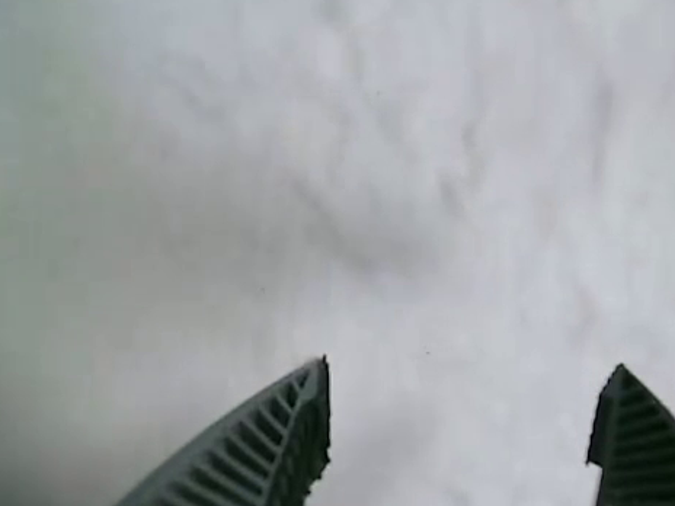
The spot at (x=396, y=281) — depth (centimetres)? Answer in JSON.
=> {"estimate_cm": 16}
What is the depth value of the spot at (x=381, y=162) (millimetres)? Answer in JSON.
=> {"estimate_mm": 155}
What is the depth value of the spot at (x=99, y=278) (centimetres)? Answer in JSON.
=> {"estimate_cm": 17}
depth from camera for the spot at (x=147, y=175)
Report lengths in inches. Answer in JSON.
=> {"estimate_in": 6}
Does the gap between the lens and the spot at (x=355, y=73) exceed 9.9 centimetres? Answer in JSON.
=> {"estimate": true}
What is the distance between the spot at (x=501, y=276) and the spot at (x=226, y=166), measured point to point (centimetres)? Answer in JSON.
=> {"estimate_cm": 7}
